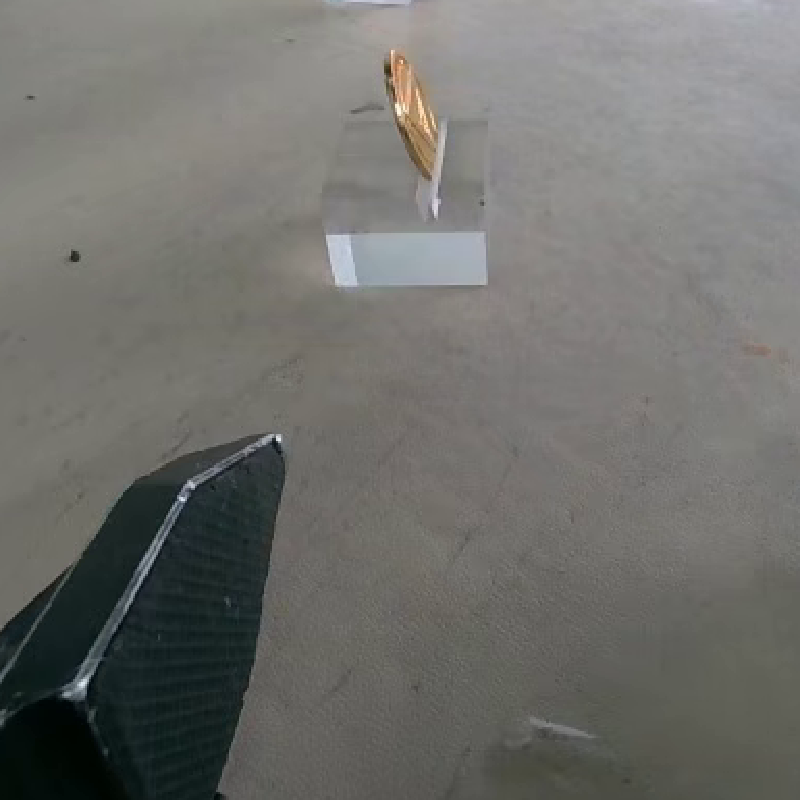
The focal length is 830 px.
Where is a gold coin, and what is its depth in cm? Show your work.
Position in the image: (416, 121)
Opposite edges: (393, 50), (433, 170)
Span in the image = √((433 − 393)² + (170 − 50)²) = 126 px
Physical span ≈ 2.3 cm
Depth = focal length × physical span ÷ span in the image = 830 × 2.3 ÷ 126 = 15.2 cm
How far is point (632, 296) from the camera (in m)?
0.158
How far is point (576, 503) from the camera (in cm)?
12.3
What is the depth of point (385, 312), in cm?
15.7
